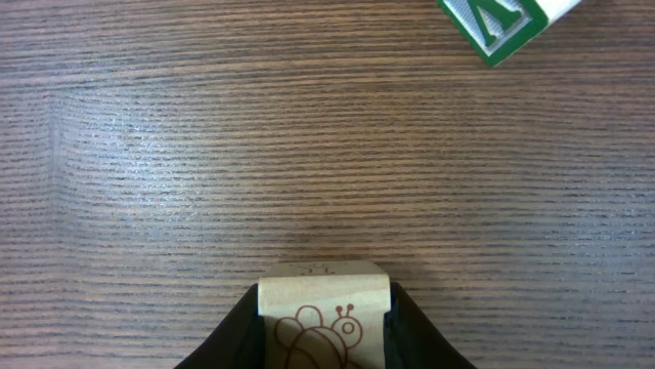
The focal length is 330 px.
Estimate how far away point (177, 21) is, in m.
0.110
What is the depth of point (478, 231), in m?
0.106
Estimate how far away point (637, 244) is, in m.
0.105
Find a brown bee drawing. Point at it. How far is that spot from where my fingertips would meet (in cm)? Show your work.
Where the fingertips would meet: at (324, 302), depth ≈ 9.5 cm
Brown bee drawing: at (317, 343), depth ≈ 7.7 cm
Ahead = object depth - fingertip depth = 7.7 - 9.5 = -1.8 cm
Right of the fingertips ≈ -0.2 cm
Down from the fingertips ≈ 0.3 cm
Total distance = √(ahead² + right² + down²) = √((-1.8)² + (-0.2)² + 0.3²) = 1.8 cm
